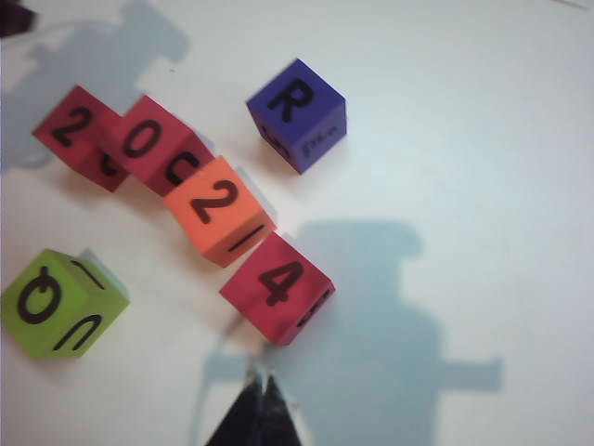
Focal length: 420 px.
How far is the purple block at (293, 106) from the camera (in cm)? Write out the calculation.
Physical size ≈ 6.7 cm
Edge pixels: (270, 81), (331, 147)
Size in the image = √((331 − 270)² + (147 − 81)²) = 90 px
Distance from the camera = focal length × physical size / size in the image = 420 × 6.7 / 90 = 31.3 cm
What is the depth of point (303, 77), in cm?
29.7
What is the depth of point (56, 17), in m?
0.41
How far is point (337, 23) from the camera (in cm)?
36.6
